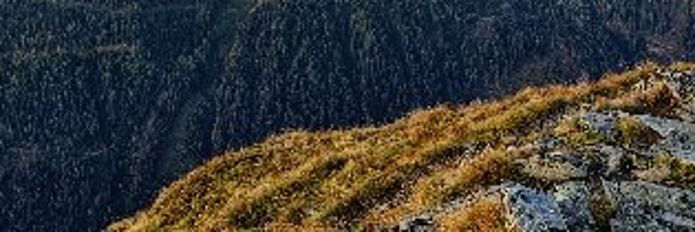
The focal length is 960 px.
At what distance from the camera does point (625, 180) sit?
81.2ft

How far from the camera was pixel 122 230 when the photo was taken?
141 feet

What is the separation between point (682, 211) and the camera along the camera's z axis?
907 inches

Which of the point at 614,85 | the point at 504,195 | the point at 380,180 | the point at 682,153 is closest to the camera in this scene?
the point at 504,195

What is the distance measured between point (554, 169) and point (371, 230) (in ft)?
17.1

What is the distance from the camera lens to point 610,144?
2801cm

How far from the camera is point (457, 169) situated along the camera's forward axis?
91.9 feet

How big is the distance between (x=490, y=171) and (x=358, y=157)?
9.98m

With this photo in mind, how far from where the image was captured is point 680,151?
27.0 meters

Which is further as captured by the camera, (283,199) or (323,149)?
(323,149)

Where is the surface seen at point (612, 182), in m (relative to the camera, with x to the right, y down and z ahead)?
(6.79, 1.70, 24.38)

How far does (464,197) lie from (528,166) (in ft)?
8.28

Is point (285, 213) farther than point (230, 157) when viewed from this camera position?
No

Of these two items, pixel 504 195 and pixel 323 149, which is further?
pixel 323 149

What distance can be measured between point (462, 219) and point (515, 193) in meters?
1.40

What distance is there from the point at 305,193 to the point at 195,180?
9.68m

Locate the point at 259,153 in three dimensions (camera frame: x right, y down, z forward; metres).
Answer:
(-3.96, 1.69, 43.94)

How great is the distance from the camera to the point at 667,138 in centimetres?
2877

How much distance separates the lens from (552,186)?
80.3 ft

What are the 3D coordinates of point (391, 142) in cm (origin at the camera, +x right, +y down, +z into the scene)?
(174, 104, 3776)

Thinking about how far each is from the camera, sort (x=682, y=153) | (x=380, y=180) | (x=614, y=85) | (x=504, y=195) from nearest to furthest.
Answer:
(x=504, y=195), (x=682, y=153), (x=380, y=180), (x=614, y=85)

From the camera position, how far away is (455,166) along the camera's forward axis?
101 feet

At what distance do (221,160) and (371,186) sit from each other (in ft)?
45.8
